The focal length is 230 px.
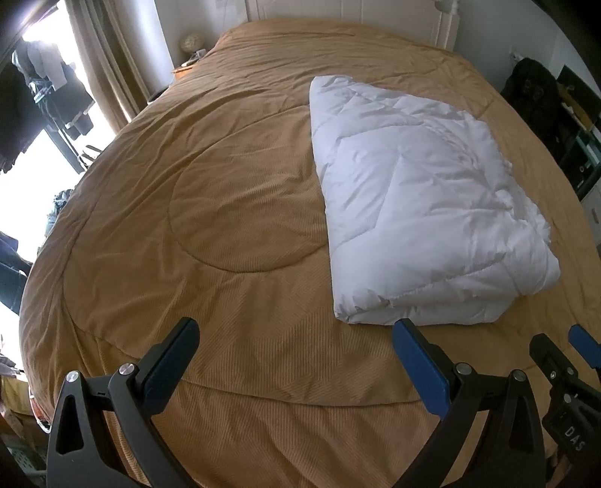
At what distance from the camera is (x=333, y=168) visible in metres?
0.214

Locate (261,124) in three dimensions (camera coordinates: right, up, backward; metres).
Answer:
(-0.064, 0.231, -0.385)

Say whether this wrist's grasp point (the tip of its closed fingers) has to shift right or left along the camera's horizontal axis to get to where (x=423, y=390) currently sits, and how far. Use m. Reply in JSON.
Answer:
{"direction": "right", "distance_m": 0.052}

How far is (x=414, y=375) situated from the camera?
0.267 ft

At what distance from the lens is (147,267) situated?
0.261m

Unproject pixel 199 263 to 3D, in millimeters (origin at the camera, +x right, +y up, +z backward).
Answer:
(-116, -18, -260)

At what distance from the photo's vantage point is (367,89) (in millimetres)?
273

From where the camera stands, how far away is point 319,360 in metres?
0.202

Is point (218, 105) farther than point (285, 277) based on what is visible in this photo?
Yes

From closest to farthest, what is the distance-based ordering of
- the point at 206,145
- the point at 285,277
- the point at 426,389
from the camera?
the point at 426,389
the point at 285,277
the point at 206,145

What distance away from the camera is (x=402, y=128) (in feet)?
0.679

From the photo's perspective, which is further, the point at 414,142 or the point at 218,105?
the point at 218,105

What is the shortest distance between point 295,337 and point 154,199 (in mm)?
296

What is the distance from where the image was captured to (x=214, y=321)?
0.226 meters

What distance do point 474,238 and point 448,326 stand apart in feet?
0.368

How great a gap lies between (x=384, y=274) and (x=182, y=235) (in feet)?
0.817

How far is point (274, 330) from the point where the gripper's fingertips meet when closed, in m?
0.103

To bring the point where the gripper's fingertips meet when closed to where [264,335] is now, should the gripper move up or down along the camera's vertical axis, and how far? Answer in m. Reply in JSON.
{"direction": "down", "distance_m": 0.052}

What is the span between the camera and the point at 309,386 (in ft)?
0.624

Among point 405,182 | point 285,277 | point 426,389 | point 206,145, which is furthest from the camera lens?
point 206,145

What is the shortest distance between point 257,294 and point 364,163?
0.555ft

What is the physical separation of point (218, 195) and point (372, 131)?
216 mm

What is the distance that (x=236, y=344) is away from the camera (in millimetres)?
213

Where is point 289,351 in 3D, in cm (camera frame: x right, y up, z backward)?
(-0.7, -10.0, -20.8)

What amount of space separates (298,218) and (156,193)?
238mm

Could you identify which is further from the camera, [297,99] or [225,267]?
[297,99]

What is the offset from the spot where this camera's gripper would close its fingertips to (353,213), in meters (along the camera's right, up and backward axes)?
(0.046, 0.063, -0.048)
